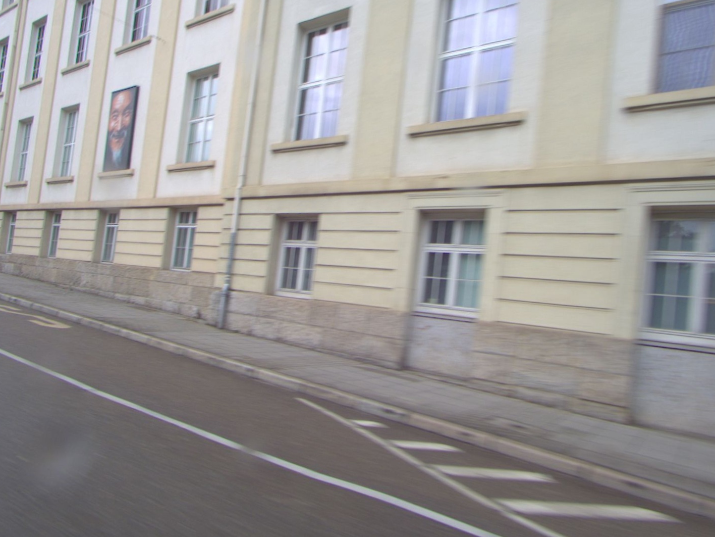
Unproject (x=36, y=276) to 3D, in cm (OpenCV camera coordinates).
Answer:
(-1371, 33, 2108)

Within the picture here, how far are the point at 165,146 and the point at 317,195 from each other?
26.2 ft

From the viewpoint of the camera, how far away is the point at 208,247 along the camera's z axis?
585 inches

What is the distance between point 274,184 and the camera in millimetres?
12834

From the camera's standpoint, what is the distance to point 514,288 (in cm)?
883

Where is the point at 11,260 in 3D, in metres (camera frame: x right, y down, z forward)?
(-15.95, -0.34, 22.78)

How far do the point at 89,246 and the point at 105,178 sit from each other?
2591 mm

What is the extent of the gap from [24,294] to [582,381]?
51.6 feet

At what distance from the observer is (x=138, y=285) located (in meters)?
16.6

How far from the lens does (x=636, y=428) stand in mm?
7582

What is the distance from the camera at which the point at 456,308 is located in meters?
9.88

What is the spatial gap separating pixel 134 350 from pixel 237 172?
6.00 metres

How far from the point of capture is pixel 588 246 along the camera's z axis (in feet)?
27.0

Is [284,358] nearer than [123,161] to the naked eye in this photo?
Yes

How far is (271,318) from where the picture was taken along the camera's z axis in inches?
475

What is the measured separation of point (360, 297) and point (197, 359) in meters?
3.60

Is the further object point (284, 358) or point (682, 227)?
point (284, 358)

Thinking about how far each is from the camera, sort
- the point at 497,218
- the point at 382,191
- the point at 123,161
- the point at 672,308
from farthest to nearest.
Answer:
1. the point at 123,161
2. the point at 382,191
3. the point at 497,218
4. the point at 672,308

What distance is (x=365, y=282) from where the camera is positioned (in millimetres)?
10682

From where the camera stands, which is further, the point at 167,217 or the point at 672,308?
the point at 167,217

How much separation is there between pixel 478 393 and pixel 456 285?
2.22 metres

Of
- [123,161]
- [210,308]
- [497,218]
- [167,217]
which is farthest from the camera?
[123,161]

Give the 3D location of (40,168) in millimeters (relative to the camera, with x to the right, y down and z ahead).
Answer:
(-14172, -4288, 22262)
